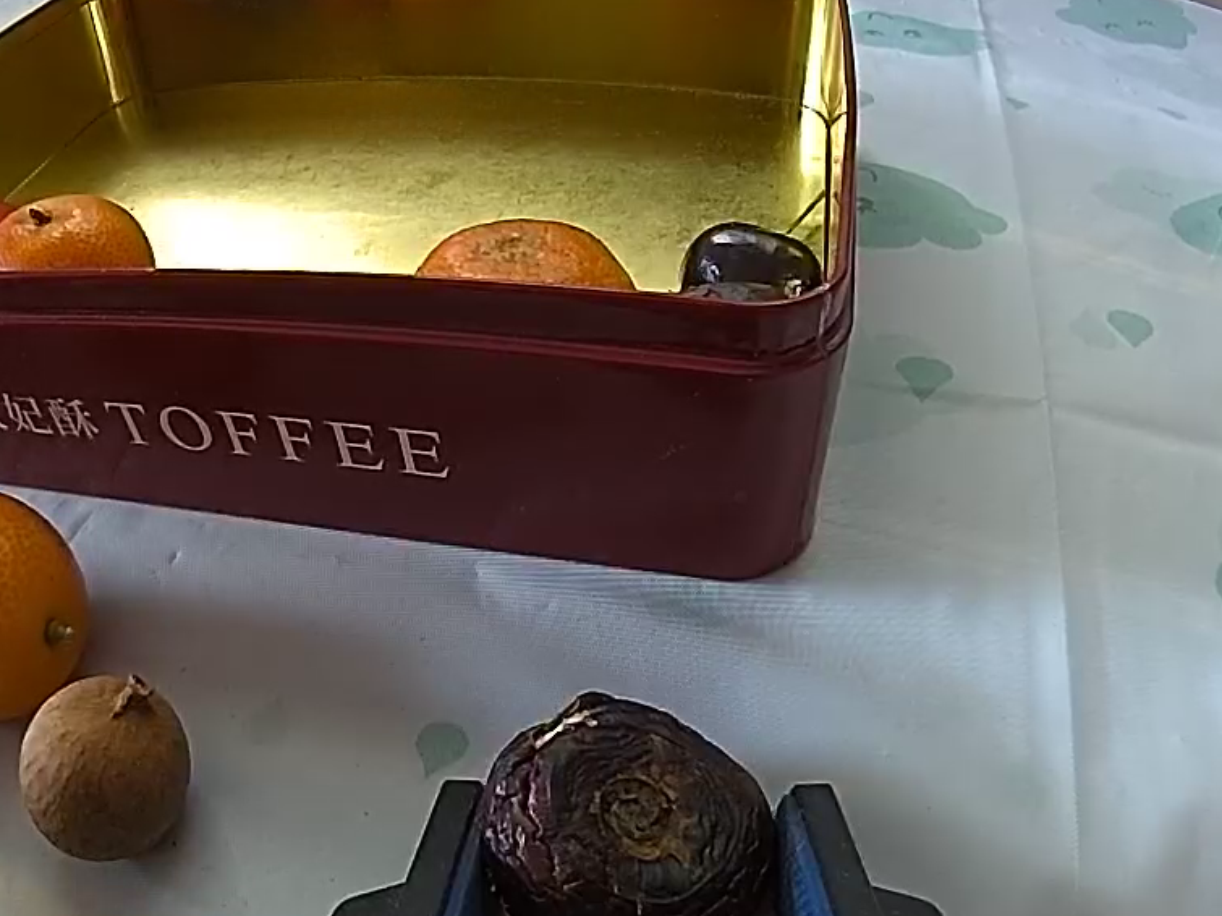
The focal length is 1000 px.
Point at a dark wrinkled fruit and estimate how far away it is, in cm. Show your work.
Location: (627, 840)
Endpoints: (484, 800), (770, 871)
Apparent size = √((770 − 484)² + (871 − 800)²) = 295 px
Actual size ≈ 3.4 cm
Distance = focal length × actual size / apparent size = 1000 × 3.4 / 295 = 11.5 cm
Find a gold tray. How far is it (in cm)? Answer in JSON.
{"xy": [330, 102], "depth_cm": 26.8}
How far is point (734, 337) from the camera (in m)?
0.123
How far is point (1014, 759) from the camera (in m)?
0.136
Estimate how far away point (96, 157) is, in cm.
25.8
